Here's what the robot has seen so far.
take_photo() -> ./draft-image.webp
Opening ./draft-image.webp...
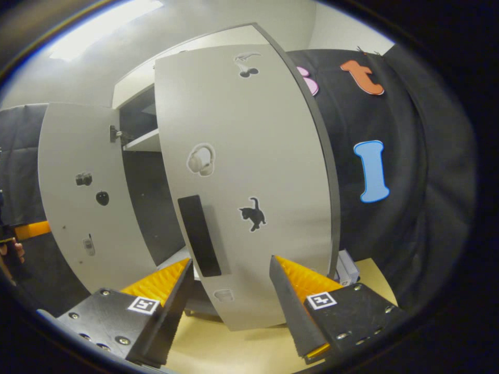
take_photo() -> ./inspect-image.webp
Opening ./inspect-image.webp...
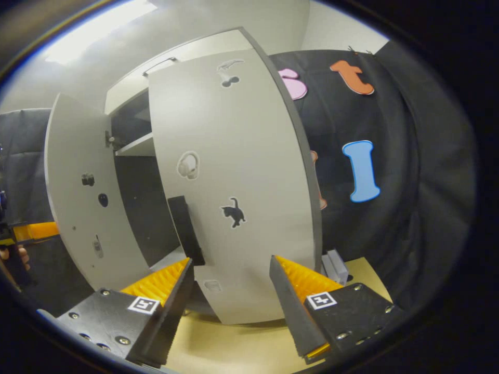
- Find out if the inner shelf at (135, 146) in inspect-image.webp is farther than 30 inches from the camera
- No.
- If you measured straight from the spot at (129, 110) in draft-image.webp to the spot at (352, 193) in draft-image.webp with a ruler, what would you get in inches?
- Close to 37.6 inches.
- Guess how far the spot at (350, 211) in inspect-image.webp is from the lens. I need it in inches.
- That's 26.2 inches.
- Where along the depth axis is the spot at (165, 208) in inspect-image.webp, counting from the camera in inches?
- That's 24.8 inches.
